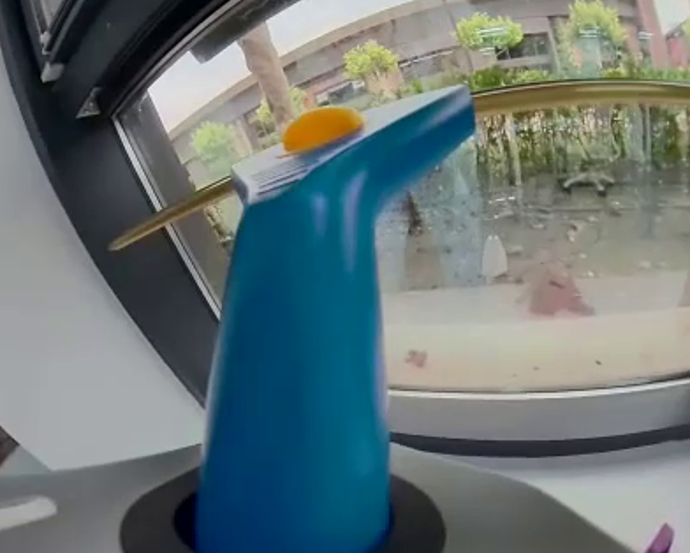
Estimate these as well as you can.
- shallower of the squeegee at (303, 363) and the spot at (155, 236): The squeegee at (303, 363)
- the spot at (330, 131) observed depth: 8 cm
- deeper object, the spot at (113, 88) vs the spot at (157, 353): The spot at (157, 353)
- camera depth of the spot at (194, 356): 40 cm
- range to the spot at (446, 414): 37 cm
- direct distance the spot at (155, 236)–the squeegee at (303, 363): 43 cm
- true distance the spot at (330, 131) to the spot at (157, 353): 46 cm
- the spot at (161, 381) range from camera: 37 cm
